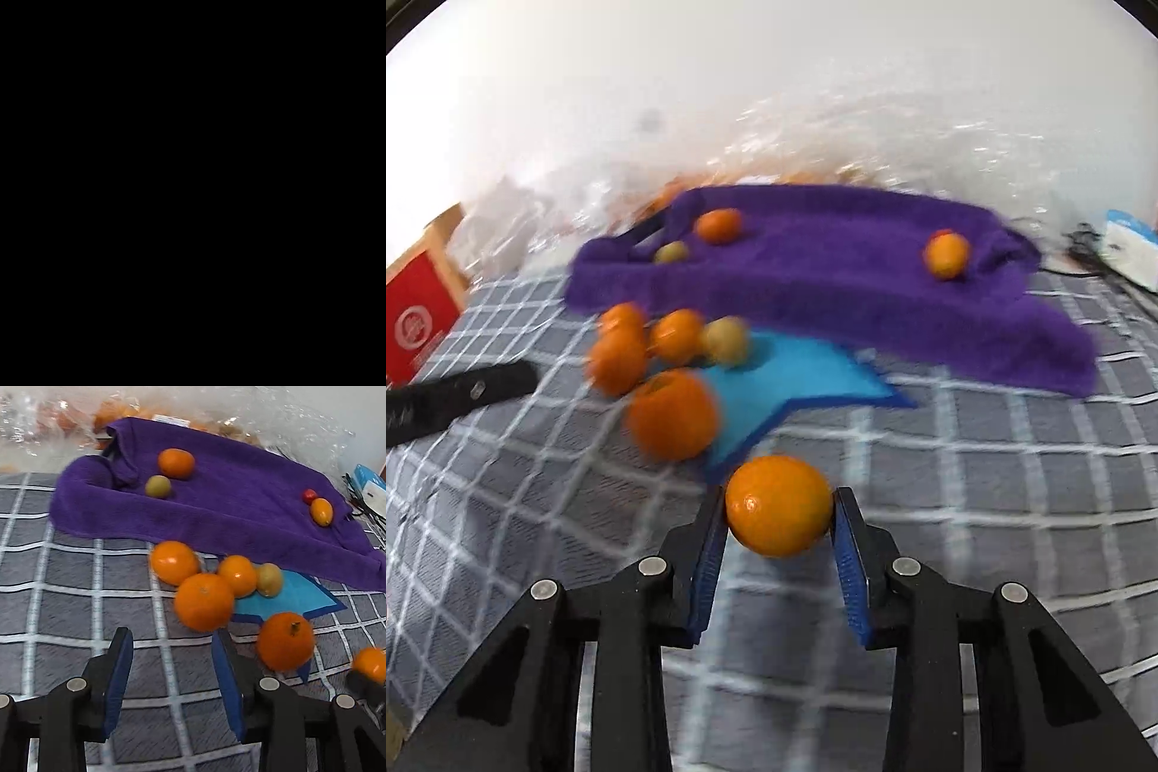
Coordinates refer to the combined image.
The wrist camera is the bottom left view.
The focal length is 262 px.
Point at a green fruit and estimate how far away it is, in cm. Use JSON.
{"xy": [158, 485], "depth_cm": 24.0}
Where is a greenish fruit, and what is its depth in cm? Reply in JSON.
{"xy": [269, 579], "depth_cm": 19.5}
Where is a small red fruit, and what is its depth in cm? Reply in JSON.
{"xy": [309, 495], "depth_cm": 32.5}
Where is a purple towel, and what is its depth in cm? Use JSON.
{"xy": [240, 528], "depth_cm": 20.6}
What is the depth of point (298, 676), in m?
0.17
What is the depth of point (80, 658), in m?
0.14
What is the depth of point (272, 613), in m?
0.20
